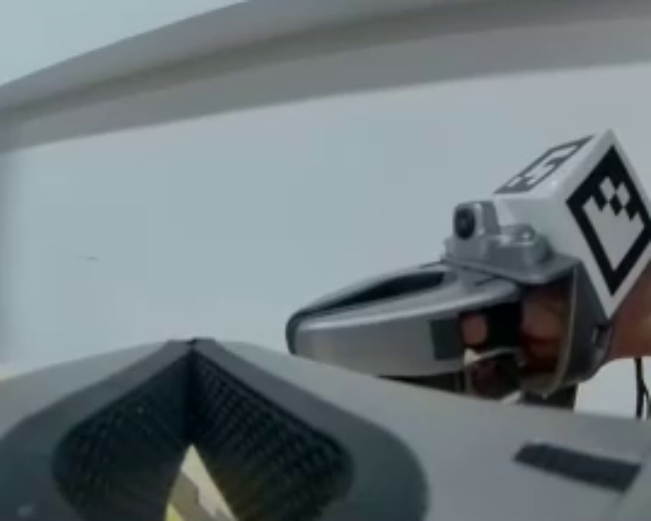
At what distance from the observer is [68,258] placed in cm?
82.5

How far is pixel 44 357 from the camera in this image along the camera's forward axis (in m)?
0.844

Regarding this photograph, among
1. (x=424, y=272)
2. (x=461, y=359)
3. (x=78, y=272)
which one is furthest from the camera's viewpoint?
(x=78, y=272)

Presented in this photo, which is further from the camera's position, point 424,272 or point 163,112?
point 163,112

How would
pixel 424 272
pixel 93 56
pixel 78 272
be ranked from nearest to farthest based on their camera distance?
pixel 424 272, pixel 93 56, pixel 78 272

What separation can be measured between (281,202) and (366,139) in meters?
0.206

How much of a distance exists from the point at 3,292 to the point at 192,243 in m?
0.735

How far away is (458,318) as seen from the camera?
0.171 meters

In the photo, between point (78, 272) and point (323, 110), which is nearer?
point (323, 110)

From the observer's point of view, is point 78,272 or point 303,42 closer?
point 303,42

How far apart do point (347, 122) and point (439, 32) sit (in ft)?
0.866

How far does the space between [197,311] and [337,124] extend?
1.597 ft

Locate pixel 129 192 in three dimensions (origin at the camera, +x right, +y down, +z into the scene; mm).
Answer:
(-470, -153, 789)

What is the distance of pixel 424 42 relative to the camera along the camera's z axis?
0.671m

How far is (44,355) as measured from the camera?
844mm

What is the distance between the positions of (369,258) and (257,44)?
0.518 metres

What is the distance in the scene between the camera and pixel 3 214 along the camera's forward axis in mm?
876

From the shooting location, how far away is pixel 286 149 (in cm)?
72.4

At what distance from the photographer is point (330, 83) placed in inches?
27.74

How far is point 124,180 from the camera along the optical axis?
0.791m

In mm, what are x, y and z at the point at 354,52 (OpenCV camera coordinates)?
(83, -417, 695)

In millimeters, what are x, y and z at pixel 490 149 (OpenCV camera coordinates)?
(306, -185, 665)

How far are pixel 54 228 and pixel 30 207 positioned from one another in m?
0.146
